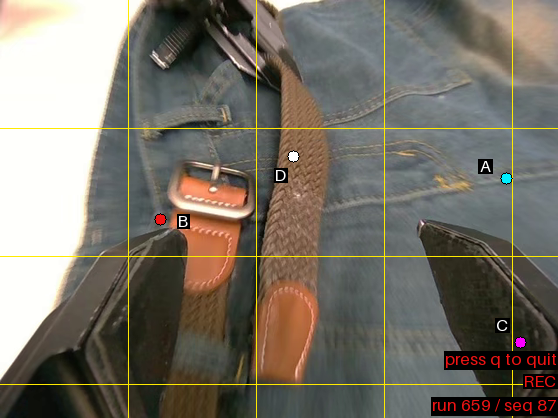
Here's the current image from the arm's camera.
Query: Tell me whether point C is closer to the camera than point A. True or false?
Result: True.
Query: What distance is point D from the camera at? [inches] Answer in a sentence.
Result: It's roughly 6.0 inches from the lens.
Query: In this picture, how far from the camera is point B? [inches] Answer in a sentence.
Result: Its depth is about 6.1 inches.
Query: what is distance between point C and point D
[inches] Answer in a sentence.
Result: It comes to 4.3 inches.
